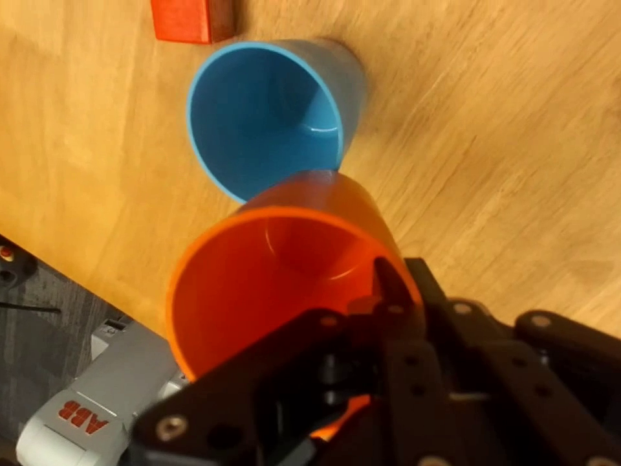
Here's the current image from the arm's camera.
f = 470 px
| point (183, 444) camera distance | 8.2 centimeters |
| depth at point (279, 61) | 26.5 centimeters |
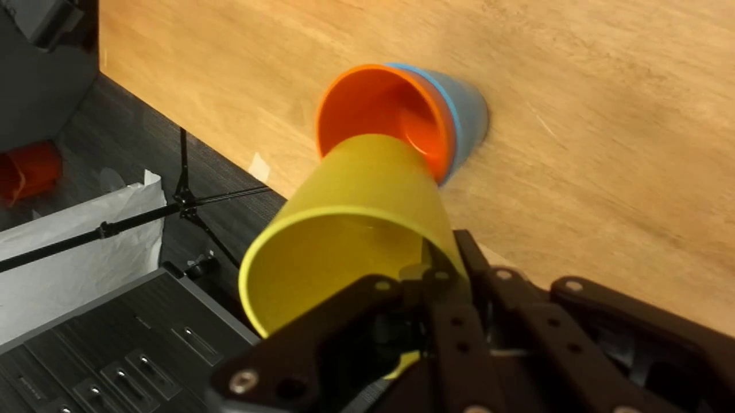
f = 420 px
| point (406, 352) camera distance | 12.8 centimeters |
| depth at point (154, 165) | 170.0 centimeters |
